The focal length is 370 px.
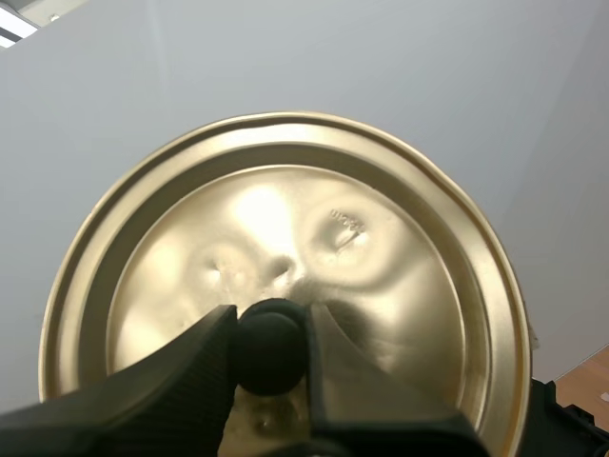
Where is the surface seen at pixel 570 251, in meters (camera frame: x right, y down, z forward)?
(0.386, 0.036, 0.546)

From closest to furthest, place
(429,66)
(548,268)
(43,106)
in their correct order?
(43,106), (429,66), (548,268)

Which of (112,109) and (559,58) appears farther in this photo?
(559,58)

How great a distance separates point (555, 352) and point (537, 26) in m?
0.485

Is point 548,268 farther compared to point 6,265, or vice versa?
point 548,268

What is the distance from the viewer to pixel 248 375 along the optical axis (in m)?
0.117

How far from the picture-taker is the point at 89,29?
36.7cm

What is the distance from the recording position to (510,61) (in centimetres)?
45.6

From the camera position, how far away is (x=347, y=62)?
0.420m

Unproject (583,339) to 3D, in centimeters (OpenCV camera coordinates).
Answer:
(44.2, 18.2, 59.4)

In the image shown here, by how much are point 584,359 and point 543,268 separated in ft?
0.664

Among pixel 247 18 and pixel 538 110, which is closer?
pixel 247 18

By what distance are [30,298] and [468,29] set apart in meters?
0.590

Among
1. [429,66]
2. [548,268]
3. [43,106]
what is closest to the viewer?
[43,106]

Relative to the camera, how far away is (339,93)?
0.425 metres

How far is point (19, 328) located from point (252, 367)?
1.409ft

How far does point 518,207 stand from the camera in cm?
50.9

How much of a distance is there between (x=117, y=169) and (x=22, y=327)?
207mm

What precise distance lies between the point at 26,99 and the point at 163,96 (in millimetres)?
133

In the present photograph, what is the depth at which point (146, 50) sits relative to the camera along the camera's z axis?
0.381m

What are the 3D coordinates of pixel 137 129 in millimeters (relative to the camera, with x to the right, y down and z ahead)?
(-188, -107, 398)

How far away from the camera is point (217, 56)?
1.294 ft

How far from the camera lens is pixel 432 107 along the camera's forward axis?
45.0 centimetres
